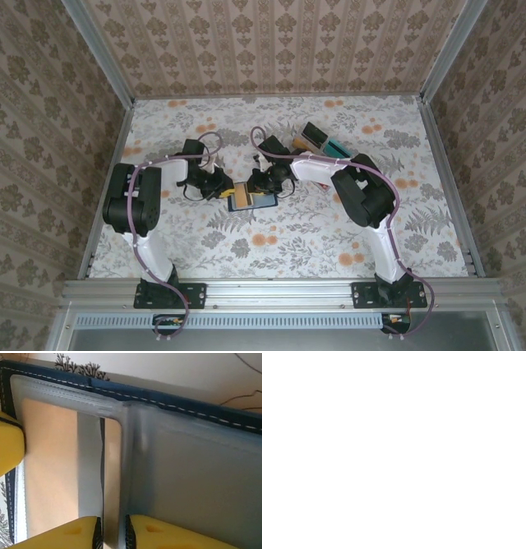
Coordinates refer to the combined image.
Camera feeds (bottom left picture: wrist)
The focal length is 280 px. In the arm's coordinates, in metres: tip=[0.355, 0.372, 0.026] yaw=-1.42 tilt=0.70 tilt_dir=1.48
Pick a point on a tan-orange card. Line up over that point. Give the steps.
Tan-orange card: at (50, 466)
Going straight down, the gripper lands at: (118, 523)
Gap right in the image ≈ -0.037 m
Gap up in the image ≈ 0.011 m
Image right, in the arm's axes = (cos(yaw), sin(yaw)) = (cos(-1.42), sin(-1.42)) = (0.150, -0.989)
Image up, in the arm's axes = (-sin(yaw), cos(yaw)) = (0.989, 0.150)
Move = gap right × image right + gap up × image up = -0.037 × (0.150, -0.989) + 0.011 × (0.989, 0.150) = (0.005, 0.038) m
Target = tip + move = (0.355, 0.372) + (0.005, 0.038) = (0.360, 0.410) m
Distance to move = √(0.005² + 0.038²) = 0.038 m
Already lined up (within 0.02 m)? 0.038 ≥ 0.02, so no
